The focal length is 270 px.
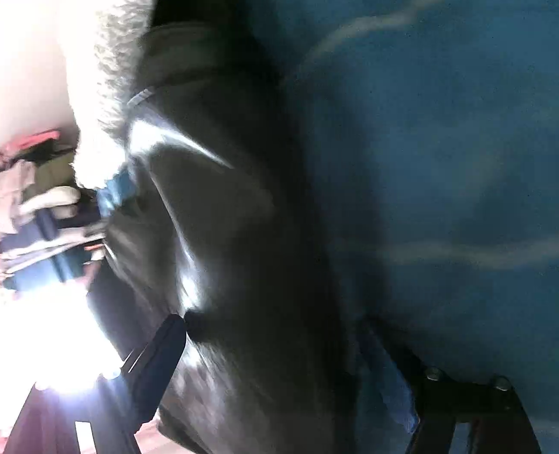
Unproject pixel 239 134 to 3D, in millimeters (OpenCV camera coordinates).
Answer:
(-12, -28, 75)

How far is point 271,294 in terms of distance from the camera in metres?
0.081

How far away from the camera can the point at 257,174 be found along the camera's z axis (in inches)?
2.98

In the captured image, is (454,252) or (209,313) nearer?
(454,252)

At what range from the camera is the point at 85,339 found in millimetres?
1336

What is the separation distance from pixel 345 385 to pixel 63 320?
6.283ft

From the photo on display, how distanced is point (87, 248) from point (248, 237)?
169.0 cm

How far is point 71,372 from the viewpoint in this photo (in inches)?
48.97

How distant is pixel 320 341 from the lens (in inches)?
3.30

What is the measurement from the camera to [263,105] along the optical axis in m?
0.079

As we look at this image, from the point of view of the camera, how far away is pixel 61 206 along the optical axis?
1110 mm

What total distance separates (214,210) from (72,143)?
5.816ft

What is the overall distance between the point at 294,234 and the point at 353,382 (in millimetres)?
63

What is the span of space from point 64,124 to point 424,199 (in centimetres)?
159.1

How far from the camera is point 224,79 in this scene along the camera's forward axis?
0.075 m

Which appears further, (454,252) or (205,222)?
(205,222)

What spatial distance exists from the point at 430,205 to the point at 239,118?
0.060m

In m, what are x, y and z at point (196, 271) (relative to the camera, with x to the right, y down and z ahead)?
(-0.028, 0.015, 0.087)

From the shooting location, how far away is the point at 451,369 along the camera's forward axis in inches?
2.49

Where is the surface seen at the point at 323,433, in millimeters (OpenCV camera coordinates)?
(18, 82, 80)
